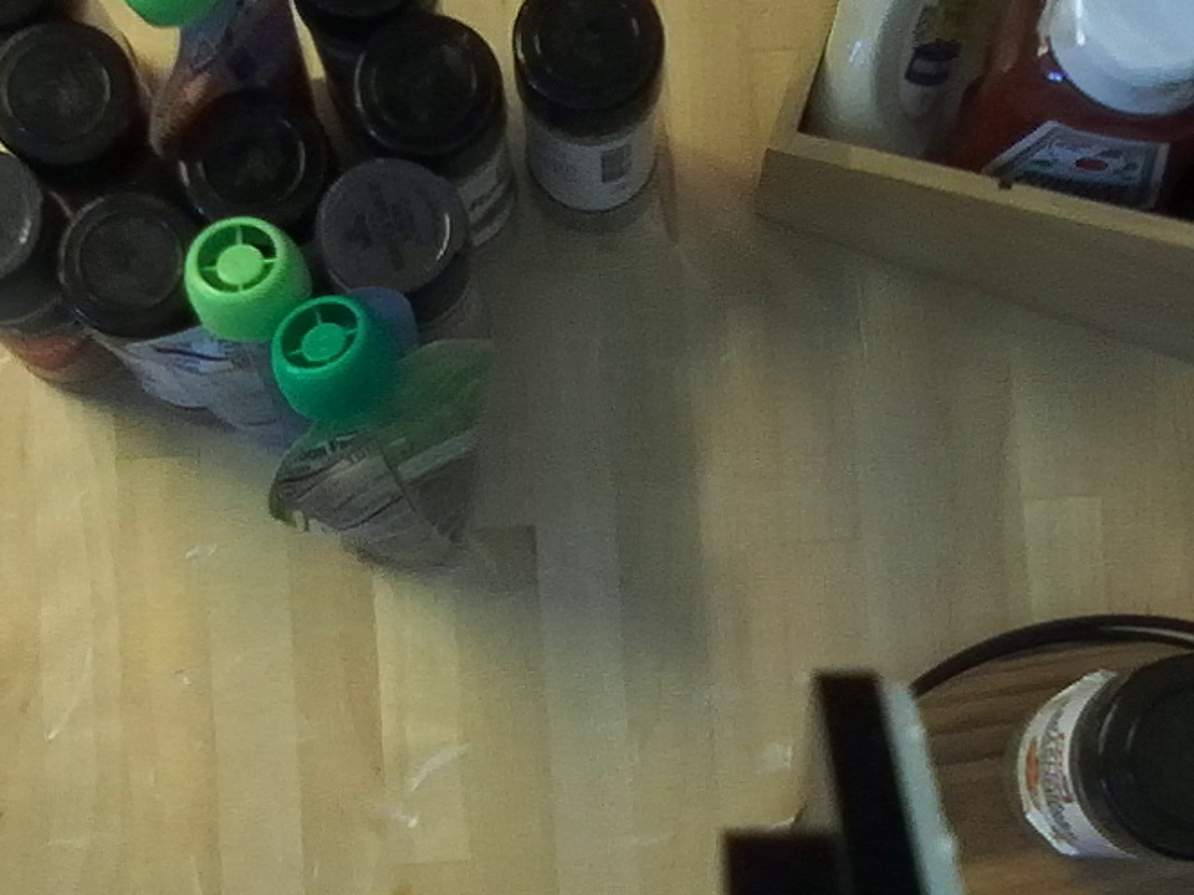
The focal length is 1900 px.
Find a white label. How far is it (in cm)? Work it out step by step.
Pixel: (1101, 166)
Endpoints: (1007, 149), (1165, 178)
Apparent size = √((1165 - 1007)² + (178 - 149)²) = 161 px
True size ≈ 4.9 cm
Depth = focal length × true size / apparent size = 1900 × 4.9 / 161 = 57.8 cm
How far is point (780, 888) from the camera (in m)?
0.13
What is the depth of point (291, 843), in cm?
63.8
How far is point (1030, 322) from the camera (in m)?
0.66
